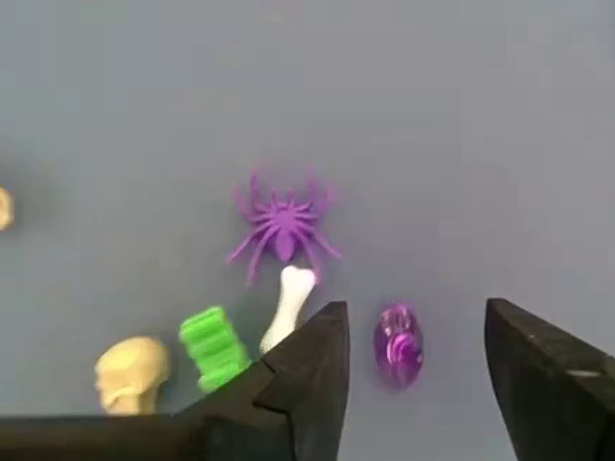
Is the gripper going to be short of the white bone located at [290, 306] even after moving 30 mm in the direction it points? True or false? False.
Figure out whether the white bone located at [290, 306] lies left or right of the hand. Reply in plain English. With the gripper as reference, the white bone located at [290, 306] sits to the left.
